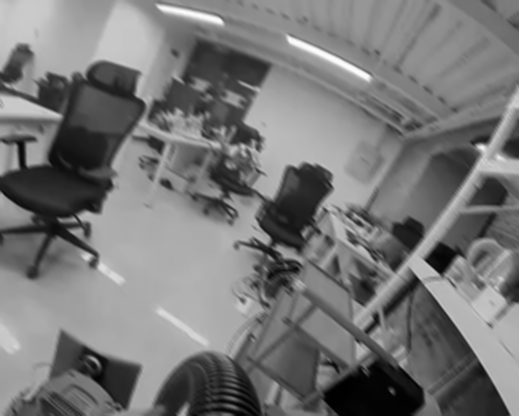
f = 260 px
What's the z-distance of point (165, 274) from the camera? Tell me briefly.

Estimated at 5.6 ft.

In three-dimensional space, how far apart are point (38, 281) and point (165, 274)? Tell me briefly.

roughly 2.8 ft

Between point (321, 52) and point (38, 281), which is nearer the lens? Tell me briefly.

Going with point (38, 281).

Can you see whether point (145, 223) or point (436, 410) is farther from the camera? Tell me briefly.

Farther: point (145, 223)

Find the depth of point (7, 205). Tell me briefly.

Approximately 4.7 ft.

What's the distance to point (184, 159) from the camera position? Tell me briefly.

Looks like 11.3 ft.

